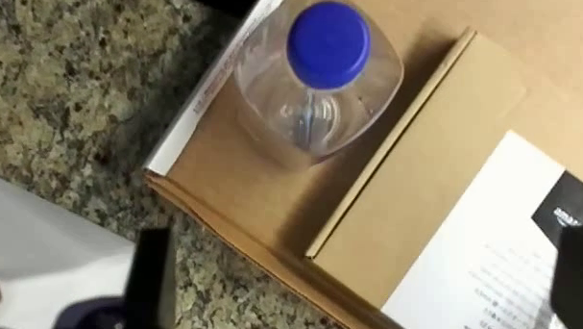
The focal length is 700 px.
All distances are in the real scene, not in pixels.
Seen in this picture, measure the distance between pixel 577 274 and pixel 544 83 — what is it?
28.4cm

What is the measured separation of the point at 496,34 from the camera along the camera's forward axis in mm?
444

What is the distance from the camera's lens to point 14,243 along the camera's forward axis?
0.23 metres

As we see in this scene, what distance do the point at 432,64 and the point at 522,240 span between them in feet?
0.38

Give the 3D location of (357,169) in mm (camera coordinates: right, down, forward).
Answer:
(39, 3, 431)

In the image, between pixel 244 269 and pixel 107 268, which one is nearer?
pixel 107 268

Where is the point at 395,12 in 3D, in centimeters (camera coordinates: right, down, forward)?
(6.3, -9.3, 44.2)

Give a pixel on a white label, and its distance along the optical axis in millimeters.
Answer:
(475,273), 407 millimeters

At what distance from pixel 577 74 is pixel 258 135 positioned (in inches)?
7.91

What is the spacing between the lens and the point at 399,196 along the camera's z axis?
0.41 metres

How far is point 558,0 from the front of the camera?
446 mm

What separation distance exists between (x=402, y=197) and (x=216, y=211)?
0.365 feet

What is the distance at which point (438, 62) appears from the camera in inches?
17.35

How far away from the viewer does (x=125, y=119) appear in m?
0.43

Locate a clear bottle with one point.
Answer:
[320, 96]

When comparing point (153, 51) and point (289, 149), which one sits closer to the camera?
point (289, 149)

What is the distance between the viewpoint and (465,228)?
1.339 feet

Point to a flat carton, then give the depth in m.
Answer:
(427, 176), 0.409 m

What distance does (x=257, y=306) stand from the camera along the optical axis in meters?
0.43

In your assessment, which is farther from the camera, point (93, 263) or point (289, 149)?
point (289, 149)
